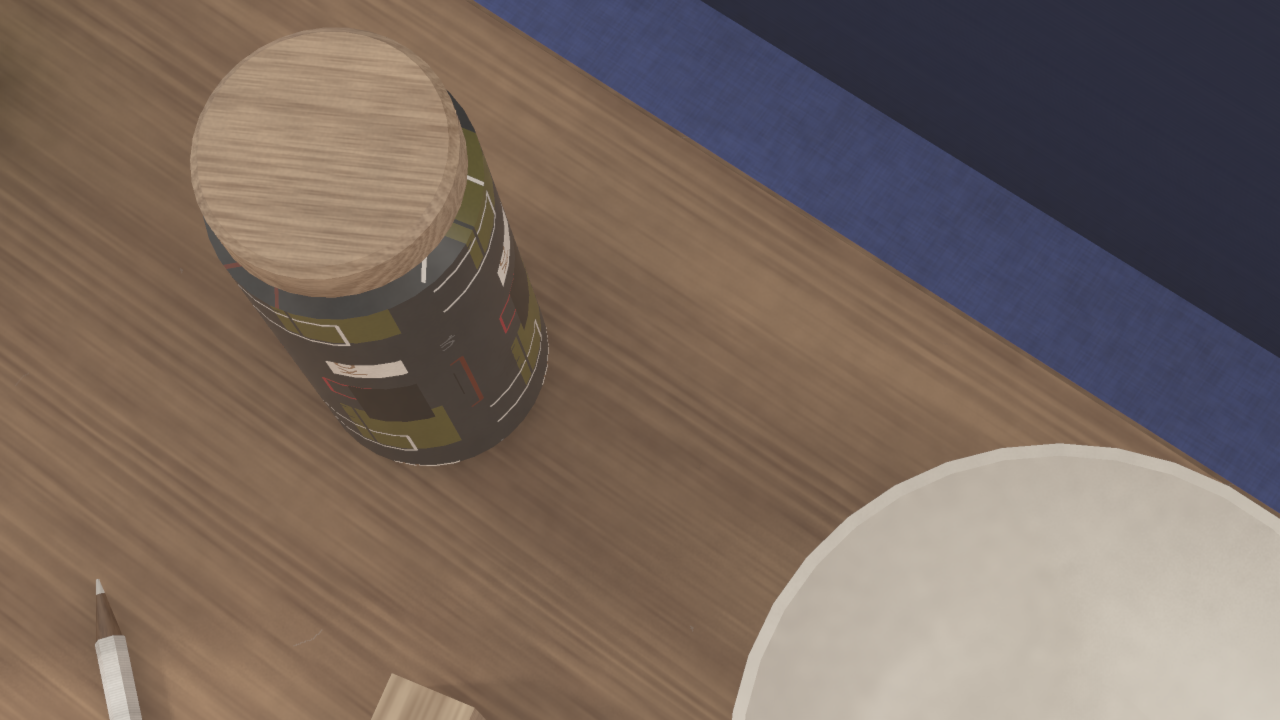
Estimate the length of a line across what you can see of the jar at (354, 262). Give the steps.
True size ~ 6.0 cm
Opposite edges: (269, 326), (487, 165)
Size in the image = sqrt((487 - 269)**2 + (326 - 165)**2) = 271 px
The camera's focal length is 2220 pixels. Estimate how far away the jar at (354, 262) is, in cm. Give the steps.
Depth = focal length * true size / size in the image = 2220 * 6.0 / 271 = 49.2 cm
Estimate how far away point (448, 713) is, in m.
0.54
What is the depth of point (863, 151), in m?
1.27
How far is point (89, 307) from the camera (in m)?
0.61
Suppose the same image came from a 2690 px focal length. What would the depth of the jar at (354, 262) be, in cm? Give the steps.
Depth = focal length * true size / size in the image = 2690 * 6.0 / 271 = 59.6 cm
